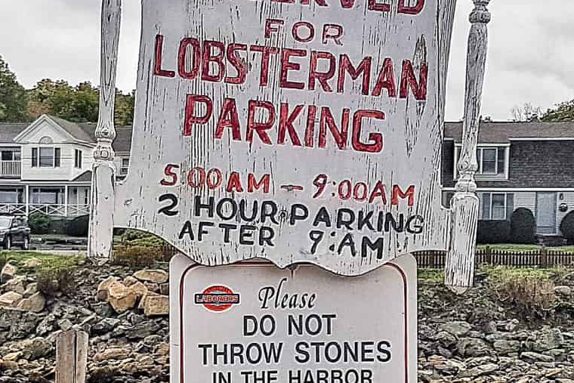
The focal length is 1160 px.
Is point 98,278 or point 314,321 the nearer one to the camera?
point 314,321

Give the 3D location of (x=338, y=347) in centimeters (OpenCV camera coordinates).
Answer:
(17, 52, 390)

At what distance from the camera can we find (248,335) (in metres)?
3.83

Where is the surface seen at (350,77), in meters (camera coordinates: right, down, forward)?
(0.21, -0.38, 3.98)

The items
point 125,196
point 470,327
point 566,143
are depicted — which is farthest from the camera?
point 566,143

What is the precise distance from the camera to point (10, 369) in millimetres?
35668

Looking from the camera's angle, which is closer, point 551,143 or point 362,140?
point 362,140

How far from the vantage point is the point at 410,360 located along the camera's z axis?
157 inches

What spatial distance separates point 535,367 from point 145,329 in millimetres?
12494

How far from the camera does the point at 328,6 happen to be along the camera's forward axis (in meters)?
3.96

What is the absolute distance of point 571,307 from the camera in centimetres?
4080

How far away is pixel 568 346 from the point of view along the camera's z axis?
3835 cm

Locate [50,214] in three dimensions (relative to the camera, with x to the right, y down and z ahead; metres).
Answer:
(-12.26, 1.15, 59.44)

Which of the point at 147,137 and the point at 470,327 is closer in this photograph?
the point at 147,137

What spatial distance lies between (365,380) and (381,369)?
0.21ft

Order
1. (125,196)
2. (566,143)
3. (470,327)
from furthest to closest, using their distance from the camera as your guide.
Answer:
(566,143) → (470,327) → (125,196)

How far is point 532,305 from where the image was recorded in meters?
40.5

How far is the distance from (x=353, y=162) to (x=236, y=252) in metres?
0.51

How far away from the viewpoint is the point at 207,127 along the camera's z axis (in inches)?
151

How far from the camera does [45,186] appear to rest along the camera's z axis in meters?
62.6

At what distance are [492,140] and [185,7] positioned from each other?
54.7 metres

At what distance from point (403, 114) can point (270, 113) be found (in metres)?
0.47

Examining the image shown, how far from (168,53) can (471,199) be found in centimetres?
119
